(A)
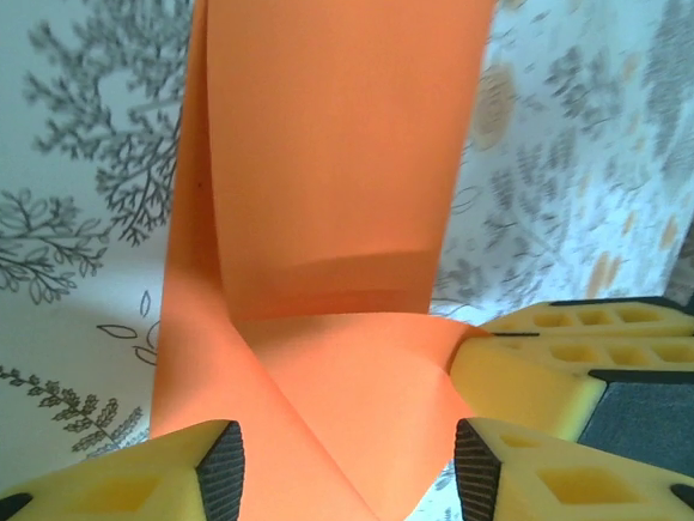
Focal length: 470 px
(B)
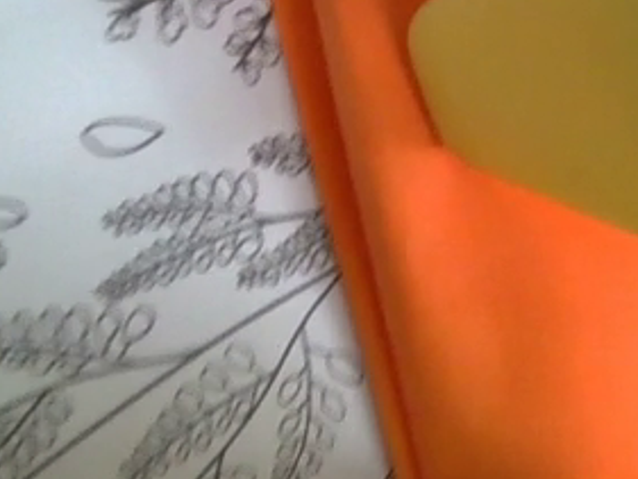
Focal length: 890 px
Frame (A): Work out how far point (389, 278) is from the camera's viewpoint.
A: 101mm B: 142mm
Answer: B: 142mm
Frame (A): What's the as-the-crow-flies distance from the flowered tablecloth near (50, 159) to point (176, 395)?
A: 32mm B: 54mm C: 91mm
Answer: B: 54mm
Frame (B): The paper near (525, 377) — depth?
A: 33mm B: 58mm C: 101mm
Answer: C: 101mm
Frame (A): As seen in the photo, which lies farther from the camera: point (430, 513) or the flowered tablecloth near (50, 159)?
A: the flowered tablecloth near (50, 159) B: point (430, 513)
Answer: B: point (430, 513)
